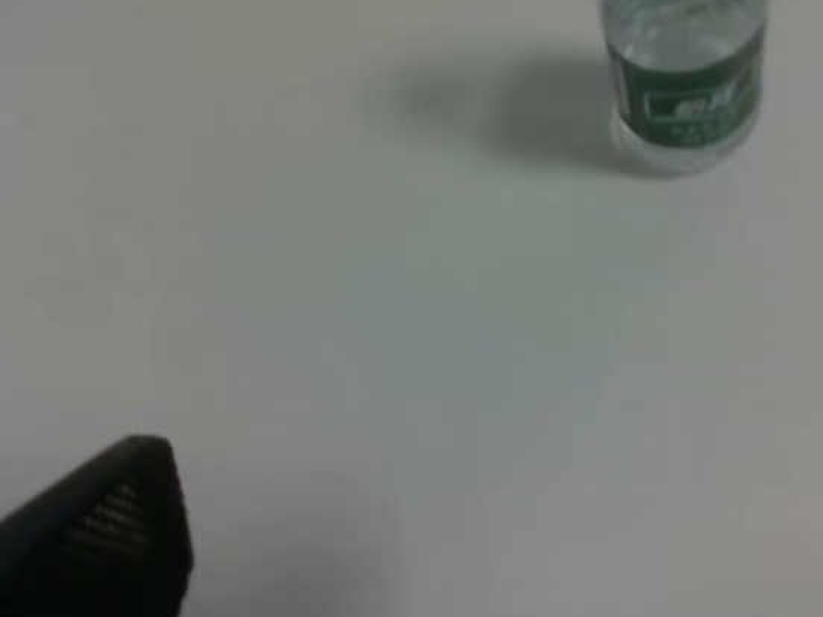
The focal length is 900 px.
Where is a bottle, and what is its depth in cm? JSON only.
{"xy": [686, 58], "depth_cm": 30.4}
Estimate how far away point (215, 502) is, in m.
0.363
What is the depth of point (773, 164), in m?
0.366
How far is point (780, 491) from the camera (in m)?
0.306
